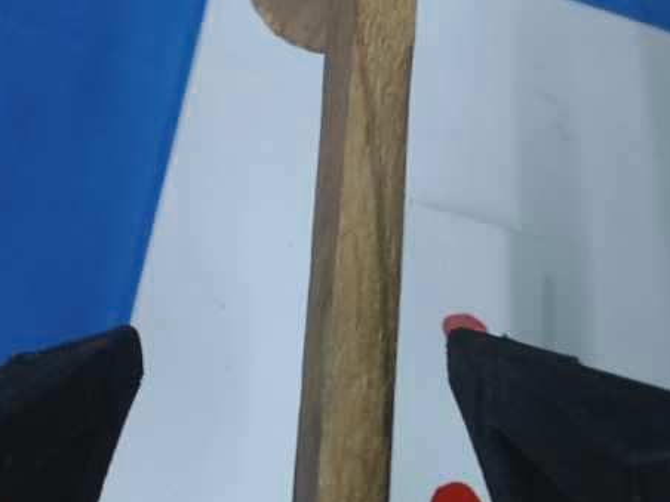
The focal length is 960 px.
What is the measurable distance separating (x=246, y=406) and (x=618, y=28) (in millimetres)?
252

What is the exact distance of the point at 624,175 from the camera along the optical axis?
1.287 ft

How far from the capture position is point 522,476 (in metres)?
0.128

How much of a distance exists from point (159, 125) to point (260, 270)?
0.211ft

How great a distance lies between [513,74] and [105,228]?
186 mm

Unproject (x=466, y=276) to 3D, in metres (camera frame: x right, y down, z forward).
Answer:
(0.044, 0.008, 0.324)

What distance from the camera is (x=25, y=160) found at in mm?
318

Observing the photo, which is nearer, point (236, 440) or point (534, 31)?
point (236, 440)

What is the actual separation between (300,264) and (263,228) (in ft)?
0.059

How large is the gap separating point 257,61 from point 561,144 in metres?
0.126

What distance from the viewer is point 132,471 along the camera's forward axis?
0.280 m

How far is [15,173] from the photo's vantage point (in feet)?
1.033

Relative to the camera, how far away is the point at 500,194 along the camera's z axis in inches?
14.63

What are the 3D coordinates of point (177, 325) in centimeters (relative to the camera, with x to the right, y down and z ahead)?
(-5.0, 2.4, 30.6)

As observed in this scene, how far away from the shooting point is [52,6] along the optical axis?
1.151 feet

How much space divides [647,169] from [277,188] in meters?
0.158

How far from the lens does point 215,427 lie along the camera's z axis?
0.960 feet

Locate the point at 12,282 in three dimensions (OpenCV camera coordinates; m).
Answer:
(-0.100, 0.010, 0.297)

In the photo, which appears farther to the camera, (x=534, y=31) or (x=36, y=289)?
(x=534, y=31)

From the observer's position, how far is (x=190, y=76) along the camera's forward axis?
1.162 feet
